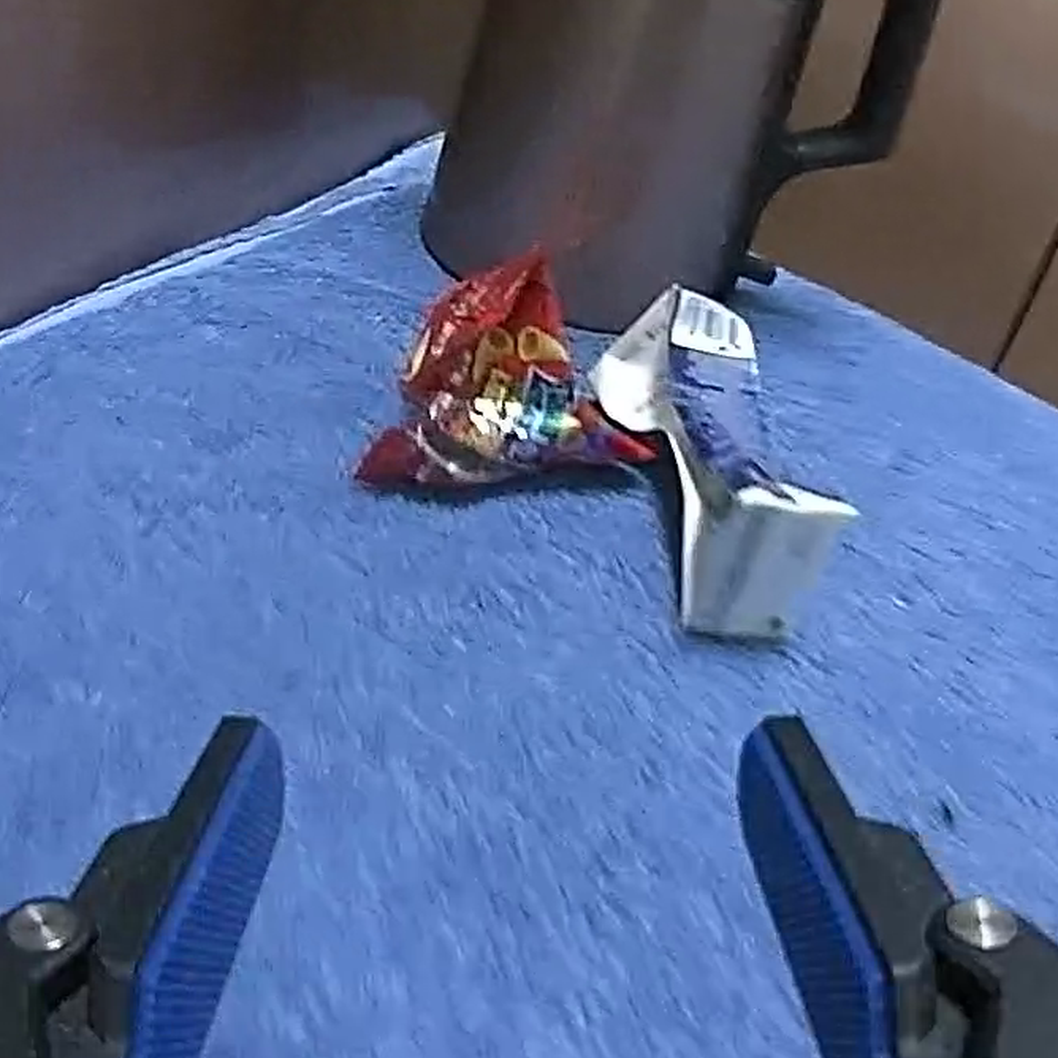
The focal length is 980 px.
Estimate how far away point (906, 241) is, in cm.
105.7
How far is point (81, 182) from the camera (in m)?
0.334
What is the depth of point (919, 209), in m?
1.033
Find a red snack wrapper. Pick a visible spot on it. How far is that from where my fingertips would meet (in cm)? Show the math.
Where the fingertips would meet: pixel (509, 730), depth ≈ 13.1 cm
Red snack wrapper: pixel (487, 374), depth ≈ 31.3 cm
Ahead = object depth − fingertip depth = 31.3 − 13.1 = 18.2 cm
Right of the fingertips ≈ -0.8 cm
Down from the fingertips ≈ -6.8 cm
Distance = √(ahead² + right² + down²) = √(18.2² + (-0.8)² + (-6.8)²) = 19.4 cm
